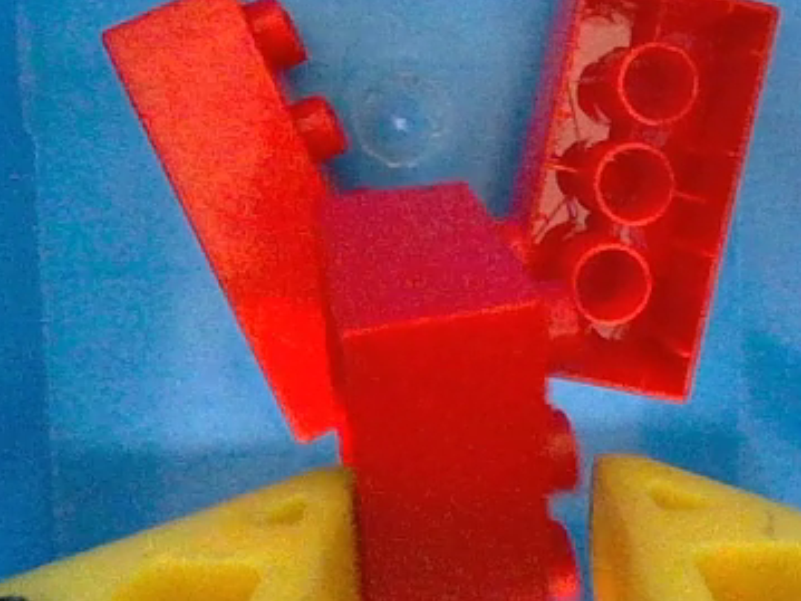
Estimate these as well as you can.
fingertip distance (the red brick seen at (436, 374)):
25 mm
